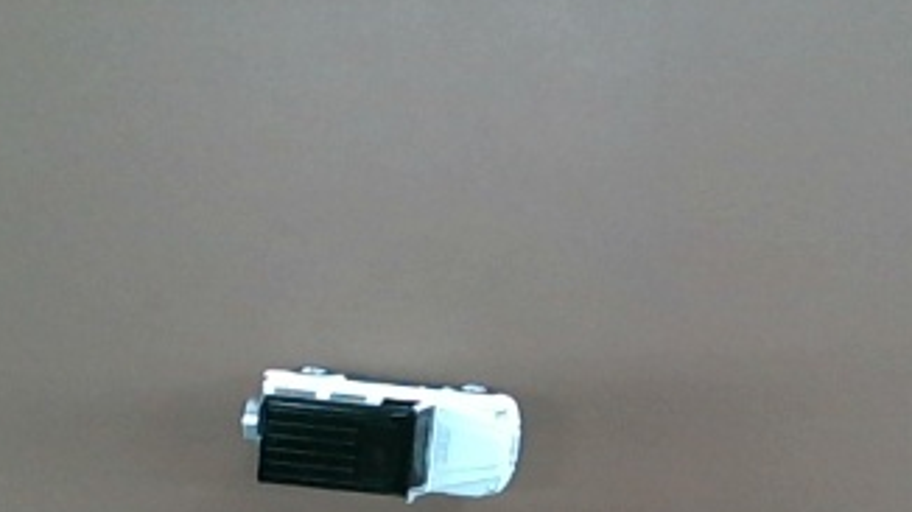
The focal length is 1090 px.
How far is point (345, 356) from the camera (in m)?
0.544
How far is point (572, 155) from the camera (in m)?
0.525
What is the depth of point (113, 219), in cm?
52.9
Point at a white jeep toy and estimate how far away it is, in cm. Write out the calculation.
Location: (331, 432)
Edge pixels: (241, 420), (519, 450)
Size in pixels = sqrt((519 - 241)**2 + (450 - 420)**2) = 280 px
Actual size ~ 13.3 cm
Depth = focal length * actual size / size in pixels = 1090 * 13.3 / 280 = 51.8 cm
